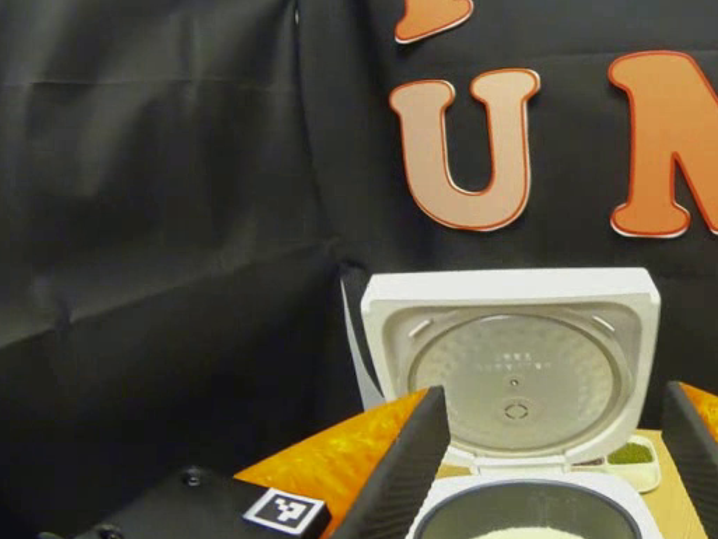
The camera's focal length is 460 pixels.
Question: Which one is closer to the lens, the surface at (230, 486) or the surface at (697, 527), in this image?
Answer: The surface at (230, 486)

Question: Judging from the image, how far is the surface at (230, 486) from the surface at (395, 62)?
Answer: ~94.2 centimetres

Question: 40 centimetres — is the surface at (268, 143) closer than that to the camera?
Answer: No

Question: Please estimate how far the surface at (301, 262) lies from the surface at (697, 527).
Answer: ~92.4 centimetres

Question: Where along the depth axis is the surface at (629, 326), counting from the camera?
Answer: ~30.8 centimetres

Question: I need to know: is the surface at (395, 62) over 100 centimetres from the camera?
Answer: No

